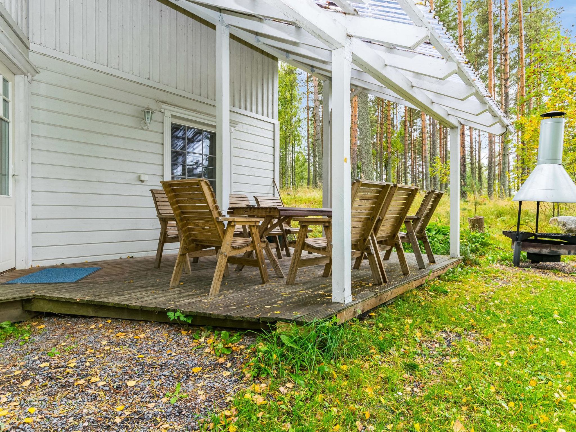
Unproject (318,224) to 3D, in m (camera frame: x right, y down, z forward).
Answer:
(0.28, 0.07, 3.25)

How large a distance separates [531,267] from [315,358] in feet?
15.5

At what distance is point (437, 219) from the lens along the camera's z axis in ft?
33.4

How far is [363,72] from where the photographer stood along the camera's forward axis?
4.95 meters

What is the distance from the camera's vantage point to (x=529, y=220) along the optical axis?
8.42m

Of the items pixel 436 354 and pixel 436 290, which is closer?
pixel 436 354

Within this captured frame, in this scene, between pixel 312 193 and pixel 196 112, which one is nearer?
pixel 196 112

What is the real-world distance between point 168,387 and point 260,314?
671 mm

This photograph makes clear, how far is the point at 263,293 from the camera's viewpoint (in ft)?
9.50

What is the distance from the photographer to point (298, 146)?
20.6 meters

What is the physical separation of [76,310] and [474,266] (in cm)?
502

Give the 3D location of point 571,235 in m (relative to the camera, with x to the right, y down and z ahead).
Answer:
(3.98, 0.27, 5.02)

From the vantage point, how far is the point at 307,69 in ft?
20.5

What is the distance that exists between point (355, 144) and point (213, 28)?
8266 mm

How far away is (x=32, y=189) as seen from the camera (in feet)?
13.4

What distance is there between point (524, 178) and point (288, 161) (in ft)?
48.2

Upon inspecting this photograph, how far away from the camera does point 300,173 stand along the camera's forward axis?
21.2 metres

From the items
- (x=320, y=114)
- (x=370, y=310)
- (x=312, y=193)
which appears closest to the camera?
(x=370, y=310)

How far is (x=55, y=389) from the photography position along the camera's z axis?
1769mm

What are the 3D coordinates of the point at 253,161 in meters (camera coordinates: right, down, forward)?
(-0.67, -1.05, 6.91)

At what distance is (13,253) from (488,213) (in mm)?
10018

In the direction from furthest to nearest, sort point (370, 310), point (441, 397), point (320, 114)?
point (320, 114) > point (370, 310) > point (441, 397)

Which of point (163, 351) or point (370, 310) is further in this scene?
point (370, 310)
